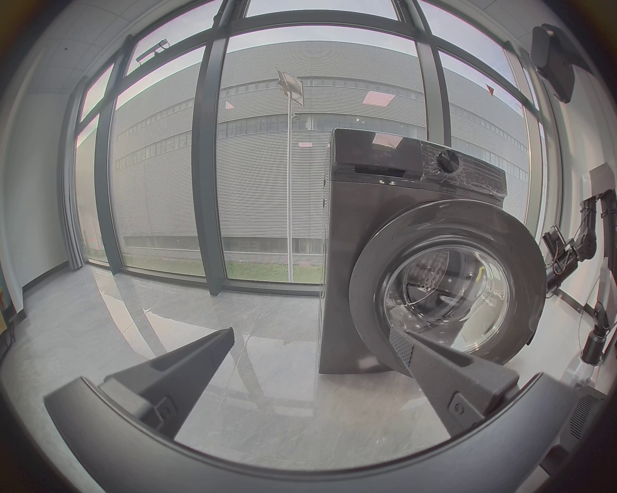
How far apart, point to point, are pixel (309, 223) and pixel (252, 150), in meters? approximately 0.590 meters
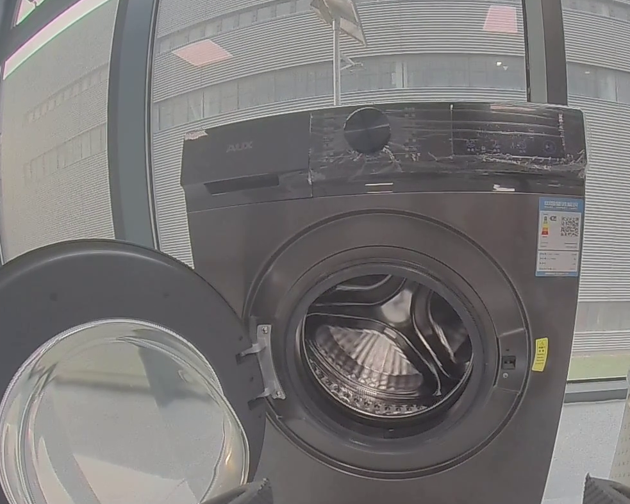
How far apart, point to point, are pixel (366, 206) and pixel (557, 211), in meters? approximately 0.254 meters
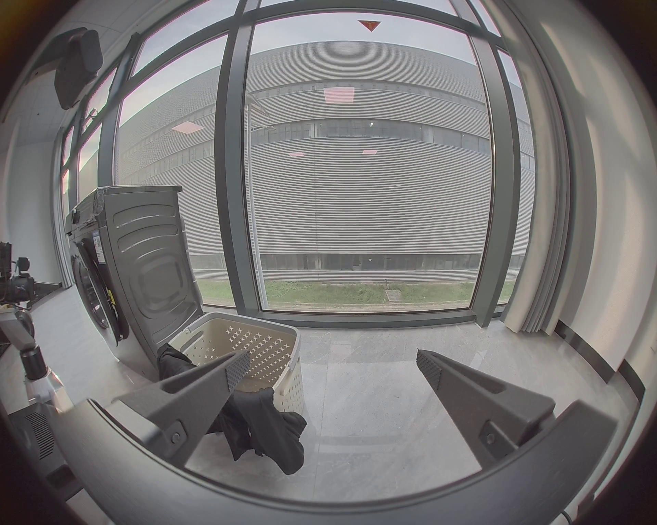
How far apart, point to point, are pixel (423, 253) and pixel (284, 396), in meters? approximately 0.921 meters
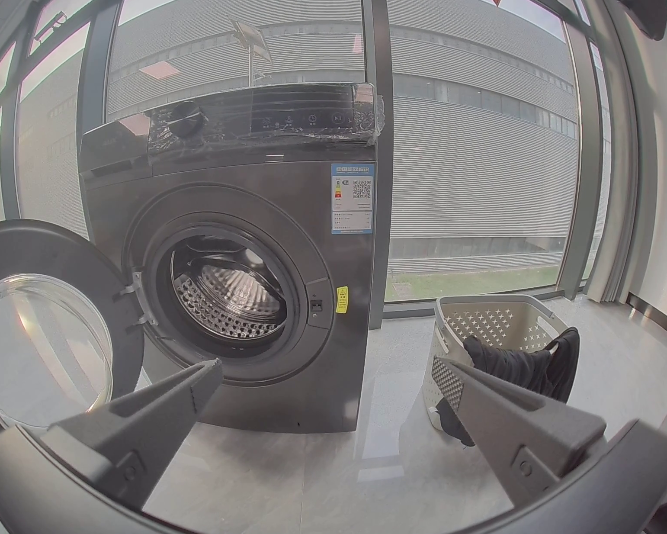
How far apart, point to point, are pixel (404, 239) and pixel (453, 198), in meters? approximately 0.317 meters
